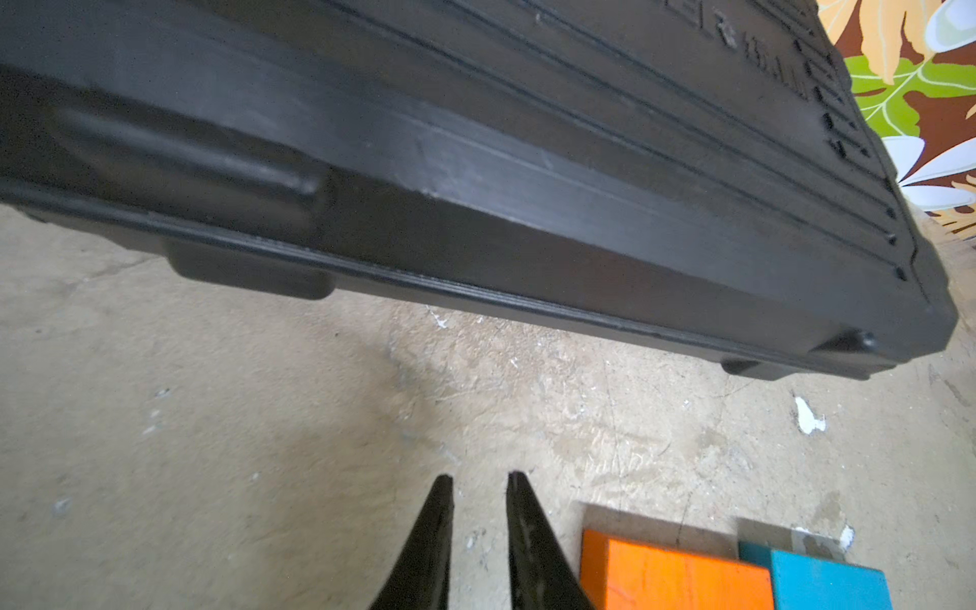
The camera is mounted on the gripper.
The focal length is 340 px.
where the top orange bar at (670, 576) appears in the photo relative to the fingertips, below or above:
below
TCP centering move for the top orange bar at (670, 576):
2.7 inches right, 2.2 inches down
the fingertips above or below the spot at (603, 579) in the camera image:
above
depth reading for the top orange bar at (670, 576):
5.1 inches
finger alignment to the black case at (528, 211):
0.4 inches right, 2.7 inches up
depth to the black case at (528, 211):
3.1 inches
